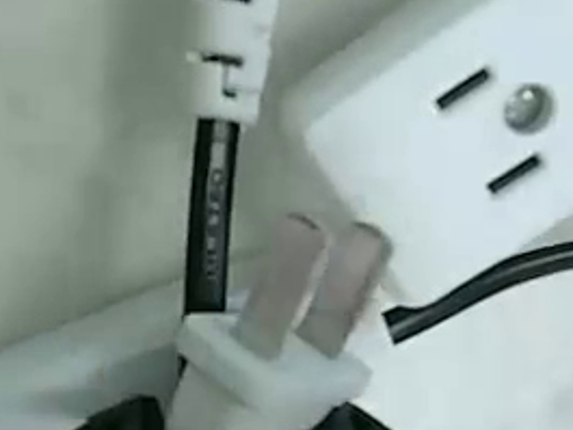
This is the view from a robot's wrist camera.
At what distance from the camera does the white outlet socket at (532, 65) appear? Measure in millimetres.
114
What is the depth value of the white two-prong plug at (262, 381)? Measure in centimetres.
11.3
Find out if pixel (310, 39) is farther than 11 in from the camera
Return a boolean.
False
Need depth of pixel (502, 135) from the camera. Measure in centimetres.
11.6
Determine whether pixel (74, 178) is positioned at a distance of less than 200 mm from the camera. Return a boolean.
True
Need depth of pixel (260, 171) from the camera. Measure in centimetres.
13.5
